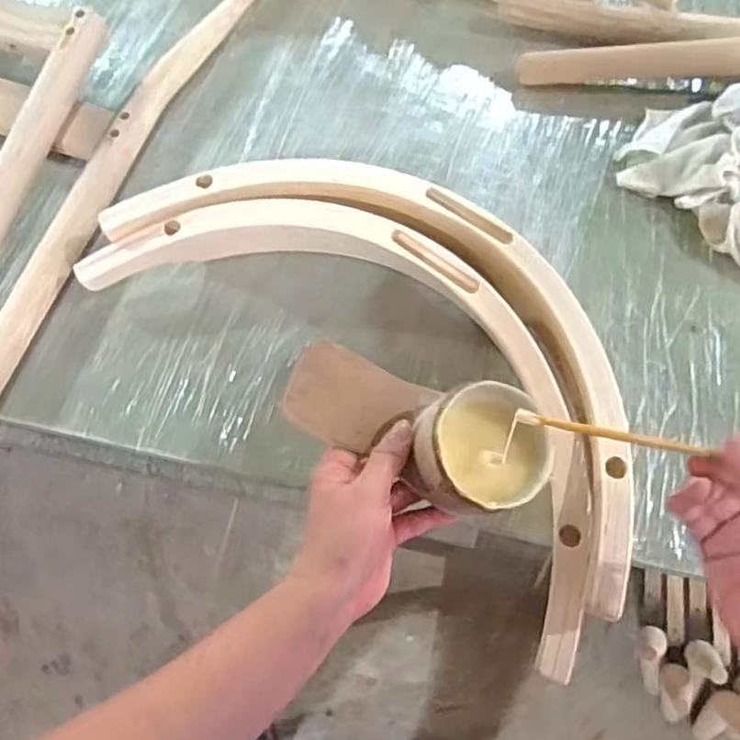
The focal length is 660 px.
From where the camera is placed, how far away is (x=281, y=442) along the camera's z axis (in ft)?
1.857

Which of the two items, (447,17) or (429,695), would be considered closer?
(447,17)

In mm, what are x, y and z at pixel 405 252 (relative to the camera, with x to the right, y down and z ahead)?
(30, -99, 557)

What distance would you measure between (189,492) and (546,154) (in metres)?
0.971

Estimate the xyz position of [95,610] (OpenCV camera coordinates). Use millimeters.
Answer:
(-526, 461, 1270)

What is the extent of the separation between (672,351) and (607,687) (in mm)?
885

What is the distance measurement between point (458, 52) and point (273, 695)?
2.273 feet

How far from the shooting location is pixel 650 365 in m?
0.598

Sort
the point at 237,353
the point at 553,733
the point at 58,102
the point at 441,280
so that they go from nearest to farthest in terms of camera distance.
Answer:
1. the point at 441,280
2. the point at 237,353
3. the point at 58,102
4. the point at 553,733

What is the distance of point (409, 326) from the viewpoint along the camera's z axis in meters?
0.619

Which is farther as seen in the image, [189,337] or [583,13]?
[583,13]

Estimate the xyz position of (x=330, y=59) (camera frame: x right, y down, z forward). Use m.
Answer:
(-0.045, -0.357, 0.759)

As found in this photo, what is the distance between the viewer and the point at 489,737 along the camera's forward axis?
117.1cm

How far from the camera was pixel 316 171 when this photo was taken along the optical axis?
23.85 inches

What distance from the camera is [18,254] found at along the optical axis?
0.666 m

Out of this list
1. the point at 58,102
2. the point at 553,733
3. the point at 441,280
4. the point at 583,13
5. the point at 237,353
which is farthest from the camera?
the point at 553,733

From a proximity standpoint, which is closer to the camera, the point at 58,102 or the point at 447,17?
the point at 58,102

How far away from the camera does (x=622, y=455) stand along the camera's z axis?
47.4cm

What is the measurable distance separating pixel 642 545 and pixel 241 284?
428mm

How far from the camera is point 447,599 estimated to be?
4.184 ft

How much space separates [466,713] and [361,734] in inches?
7.69

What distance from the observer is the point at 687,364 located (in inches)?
23.51

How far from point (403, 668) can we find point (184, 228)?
972mm
